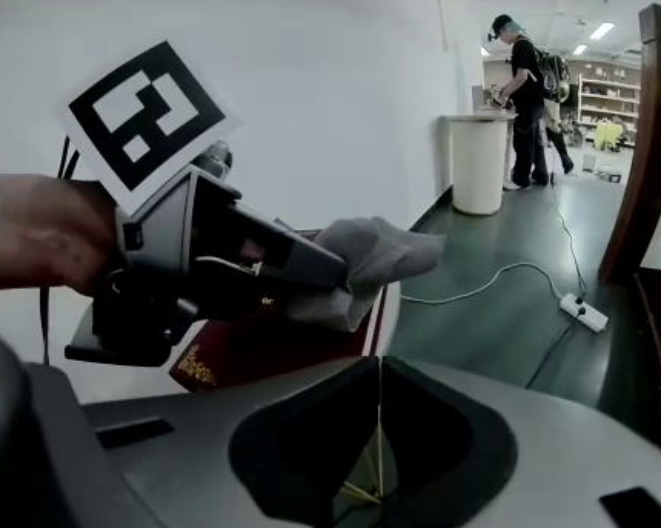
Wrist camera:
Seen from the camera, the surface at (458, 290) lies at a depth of 40 inches.
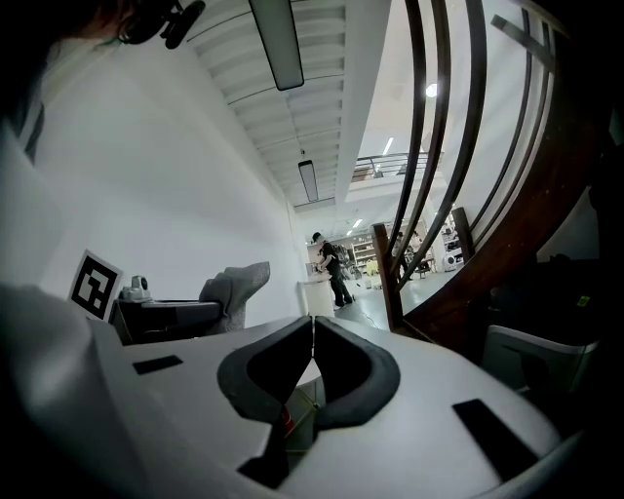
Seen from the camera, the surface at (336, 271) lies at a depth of 113 inches.
